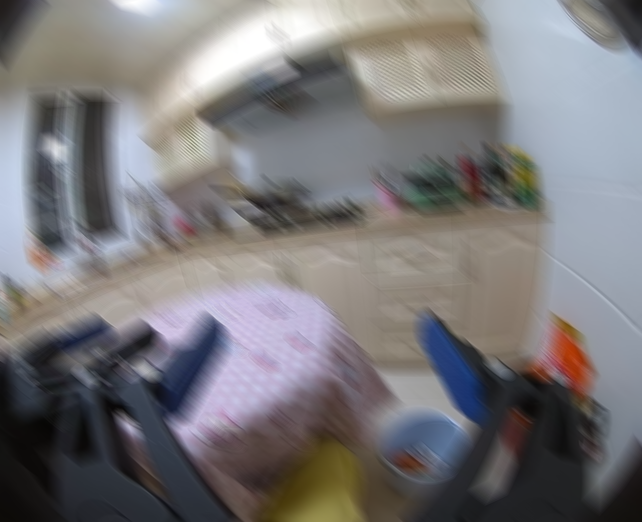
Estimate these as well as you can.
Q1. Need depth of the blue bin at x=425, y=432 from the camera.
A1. 58.8 cm

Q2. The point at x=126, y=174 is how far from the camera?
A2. 150.2 cm

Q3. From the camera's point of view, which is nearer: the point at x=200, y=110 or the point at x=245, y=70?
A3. the point at x=245, y=70

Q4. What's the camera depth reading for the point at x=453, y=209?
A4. 94.7 cm

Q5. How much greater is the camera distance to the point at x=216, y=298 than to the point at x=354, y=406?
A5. 29.5 cm

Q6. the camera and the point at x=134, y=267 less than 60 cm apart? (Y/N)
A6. N

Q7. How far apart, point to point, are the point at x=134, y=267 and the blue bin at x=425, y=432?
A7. 158.5 cm

